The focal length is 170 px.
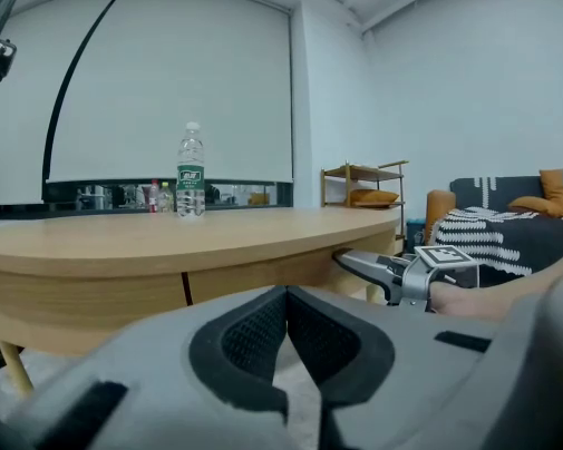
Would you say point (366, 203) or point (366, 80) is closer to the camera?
point (366, 203)

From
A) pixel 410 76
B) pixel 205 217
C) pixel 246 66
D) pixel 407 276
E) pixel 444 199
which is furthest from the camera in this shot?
pixel 410 76

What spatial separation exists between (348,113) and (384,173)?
25.89 inches

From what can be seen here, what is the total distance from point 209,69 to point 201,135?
1.740 feet

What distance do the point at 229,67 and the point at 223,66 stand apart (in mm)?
43

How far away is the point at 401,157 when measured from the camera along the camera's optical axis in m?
1.405

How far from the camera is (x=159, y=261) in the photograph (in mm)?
112

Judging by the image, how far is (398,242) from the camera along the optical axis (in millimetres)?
1165

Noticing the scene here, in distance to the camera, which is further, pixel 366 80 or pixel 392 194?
pixel 366 80

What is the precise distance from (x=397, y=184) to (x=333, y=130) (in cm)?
96.0

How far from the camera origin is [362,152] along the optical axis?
1.351 meters

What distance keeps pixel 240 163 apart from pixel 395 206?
1.198m

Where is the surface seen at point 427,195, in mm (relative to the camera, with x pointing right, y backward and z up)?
(877, -806, 156)

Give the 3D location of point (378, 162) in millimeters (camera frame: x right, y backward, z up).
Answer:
(984, -1478, 622)

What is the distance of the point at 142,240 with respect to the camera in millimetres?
154

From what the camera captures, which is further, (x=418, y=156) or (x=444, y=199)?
(x=418, y=156)

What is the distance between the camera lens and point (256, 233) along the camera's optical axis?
0.648ft

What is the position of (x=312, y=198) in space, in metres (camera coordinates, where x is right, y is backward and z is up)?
(0.218, -1.151, 0.181)

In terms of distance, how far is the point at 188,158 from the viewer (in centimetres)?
33.7

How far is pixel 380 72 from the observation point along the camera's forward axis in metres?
1.311

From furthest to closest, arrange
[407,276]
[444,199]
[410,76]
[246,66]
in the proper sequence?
[410,76] > [246,66] > [444,199] > [407,276]

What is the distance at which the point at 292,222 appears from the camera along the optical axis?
0.288 meters

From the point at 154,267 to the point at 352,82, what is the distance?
197.2cm
